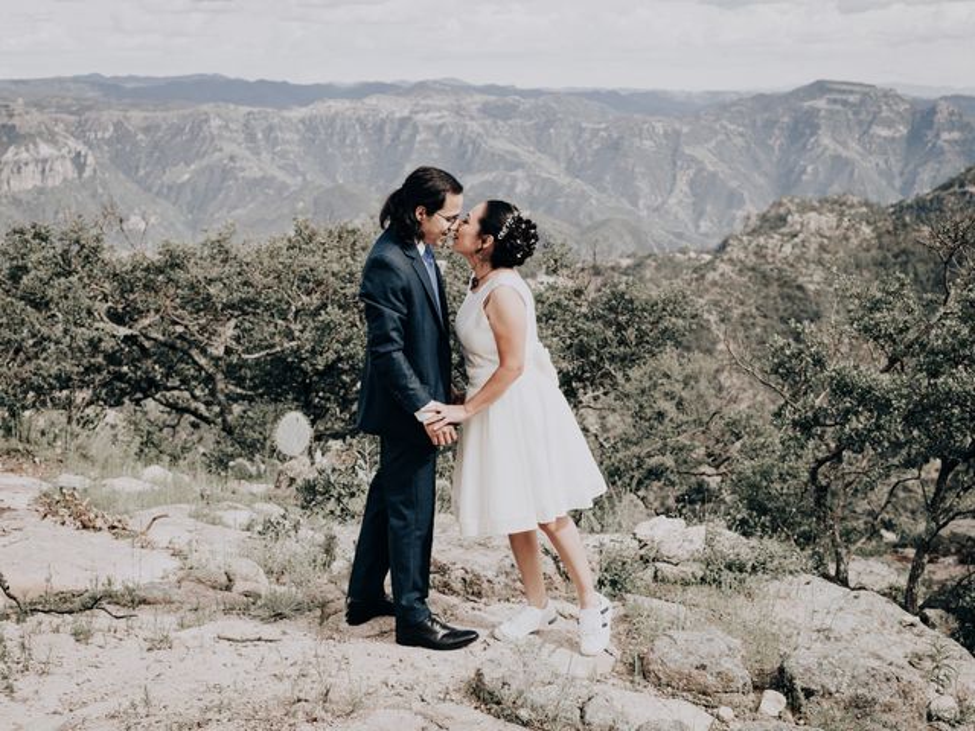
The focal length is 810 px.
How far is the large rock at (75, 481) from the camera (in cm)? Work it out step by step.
Endpoints: (55, 478), (90, 484)
Real size ≈ 37.9 cm
Apparent size = √((90 - 55)² + (484 - 478)²) = 36 px
Distance from the camera = focal length × real size / apparent size = 810 × 37.9 / 36 = 852.8 cm
